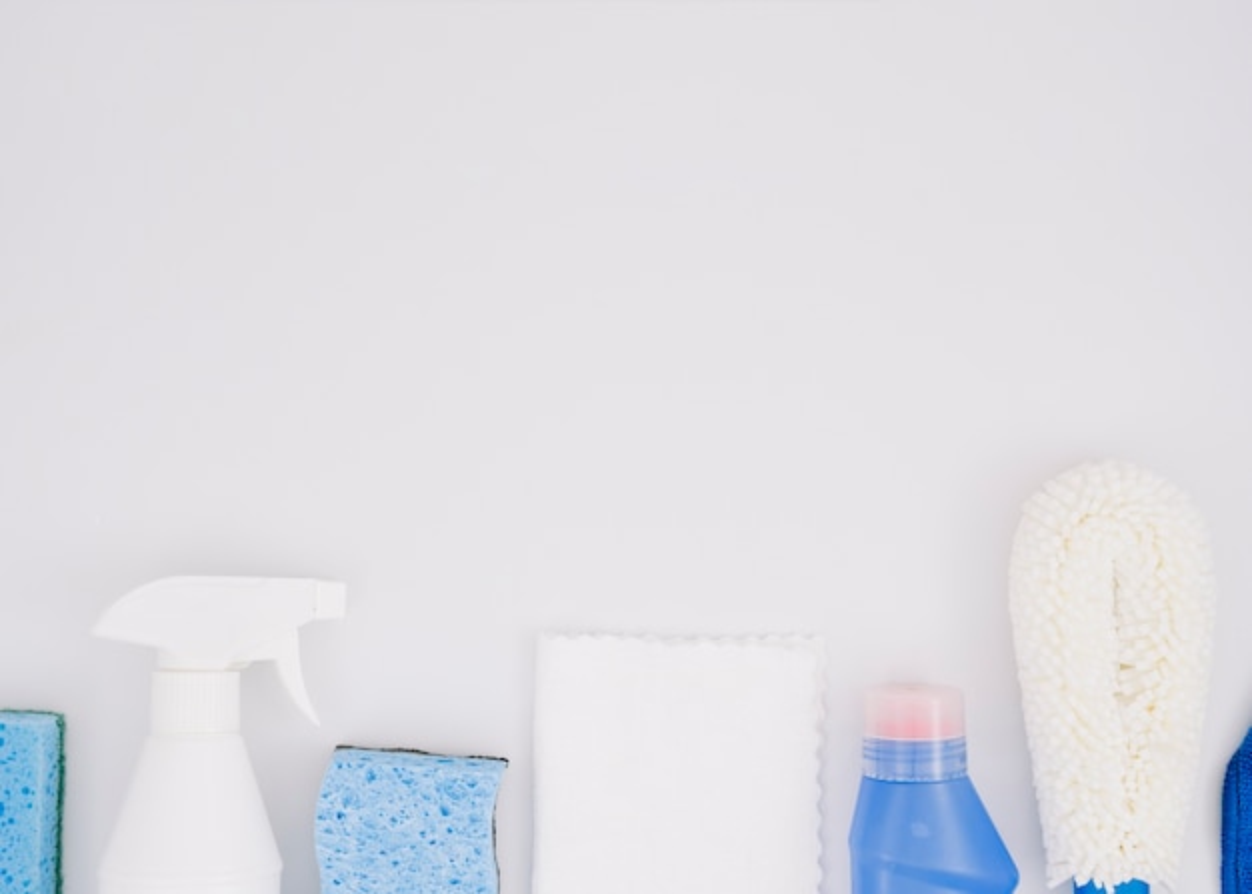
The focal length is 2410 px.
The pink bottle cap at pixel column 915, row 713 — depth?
about 951 millimeters
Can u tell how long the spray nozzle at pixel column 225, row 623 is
about 97 millimeters
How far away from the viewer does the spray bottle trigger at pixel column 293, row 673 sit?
about 988 millimeters
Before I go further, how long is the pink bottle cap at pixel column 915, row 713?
about 39 millimeters
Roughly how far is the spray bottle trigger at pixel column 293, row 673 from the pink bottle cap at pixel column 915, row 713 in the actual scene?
about 254 millimeters
